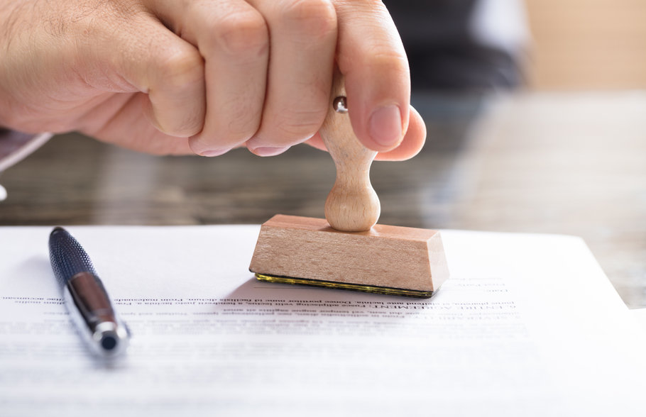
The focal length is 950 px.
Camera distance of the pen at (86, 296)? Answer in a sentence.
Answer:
The depth of the pen at (86, 296) is 12.8 inches.
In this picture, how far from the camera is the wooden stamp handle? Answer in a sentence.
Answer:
Relative to the camera, the wooden stamp handle sits at a depth of 14.5 inches.
